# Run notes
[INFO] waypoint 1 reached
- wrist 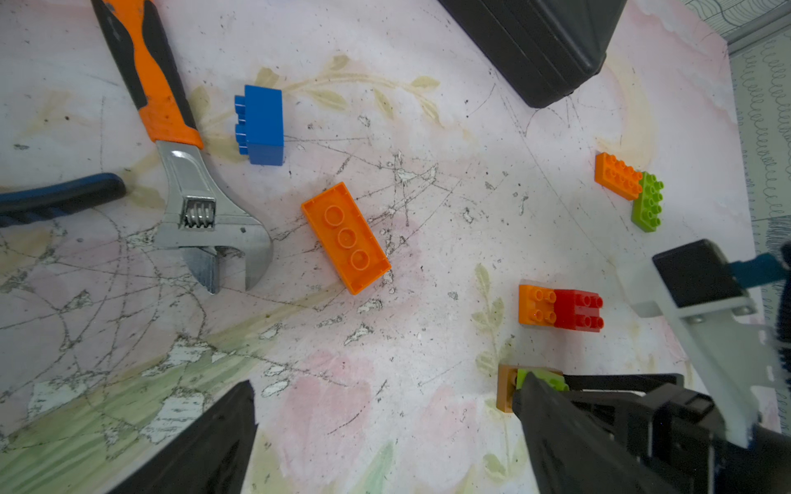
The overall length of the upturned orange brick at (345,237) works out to 2.5in.
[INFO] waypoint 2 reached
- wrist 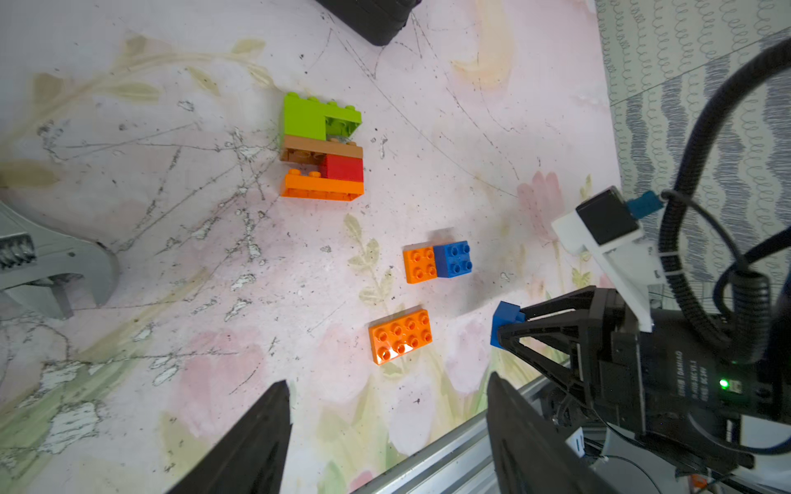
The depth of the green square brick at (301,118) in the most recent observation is 8.4in.
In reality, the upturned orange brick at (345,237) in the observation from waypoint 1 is 1.3in wide.
